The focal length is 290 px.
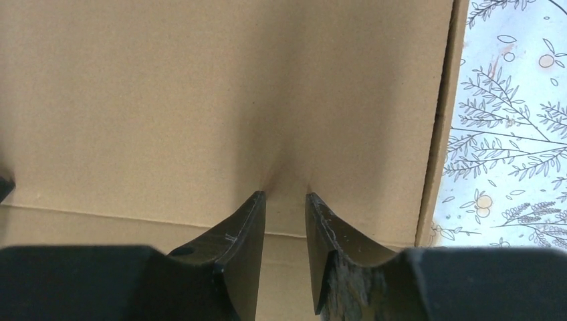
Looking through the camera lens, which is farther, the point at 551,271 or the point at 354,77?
the point at 354,77

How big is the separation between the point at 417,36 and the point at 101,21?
0.16 meters

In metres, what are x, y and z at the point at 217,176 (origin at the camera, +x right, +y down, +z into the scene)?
(-0.037, 0.007, 0.156)

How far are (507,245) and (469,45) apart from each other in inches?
5.62

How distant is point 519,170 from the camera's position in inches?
7.70

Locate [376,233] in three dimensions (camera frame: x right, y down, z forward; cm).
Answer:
(4.8, 3.7, 15.5)

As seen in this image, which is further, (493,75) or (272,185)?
(493,75)

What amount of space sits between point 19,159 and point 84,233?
5.5 cm

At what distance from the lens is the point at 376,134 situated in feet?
0.47

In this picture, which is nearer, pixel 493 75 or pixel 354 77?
pixel 354 77

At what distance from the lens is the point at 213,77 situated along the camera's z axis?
0.15 meters

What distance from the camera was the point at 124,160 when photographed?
15.9cm

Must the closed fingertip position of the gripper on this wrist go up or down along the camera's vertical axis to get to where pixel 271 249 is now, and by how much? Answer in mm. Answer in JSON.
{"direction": "down", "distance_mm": 29}

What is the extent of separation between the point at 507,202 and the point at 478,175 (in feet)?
0.09

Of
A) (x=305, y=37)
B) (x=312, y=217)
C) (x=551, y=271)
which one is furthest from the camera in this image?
(x=305, y=37)

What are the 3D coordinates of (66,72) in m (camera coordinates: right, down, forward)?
(-0.116, -0.048, 0.151)

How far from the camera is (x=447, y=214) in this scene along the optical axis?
0.21 metres

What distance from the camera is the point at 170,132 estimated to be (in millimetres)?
153

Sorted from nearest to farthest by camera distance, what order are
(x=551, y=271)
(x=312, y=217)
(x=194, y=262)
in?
1. (x=551, y=271)
2. (x=194, y=262)
3. (x=312, y=217)

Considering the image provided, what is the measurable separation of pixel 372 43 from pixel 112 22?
0.13 metres

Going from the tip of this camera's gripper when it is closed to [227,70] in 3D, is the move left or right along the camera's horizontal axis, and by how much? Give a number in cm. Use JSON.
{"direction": "left", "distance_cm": 2.9}

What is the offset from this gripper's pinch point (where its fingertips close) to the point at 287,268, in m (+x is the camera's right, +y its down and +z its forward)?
(0.002, 0.041, 0.015)

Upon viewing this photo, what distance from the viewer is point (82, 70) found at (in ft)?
0.49

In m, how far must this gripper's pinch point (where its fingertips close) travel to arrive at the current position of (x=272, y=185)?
0.01

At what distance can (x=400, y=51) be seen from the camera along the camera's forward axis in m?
0.14

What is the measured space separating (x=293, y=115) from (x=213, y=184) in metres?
0.06

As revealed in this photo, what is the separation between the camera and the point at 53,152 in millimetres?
161
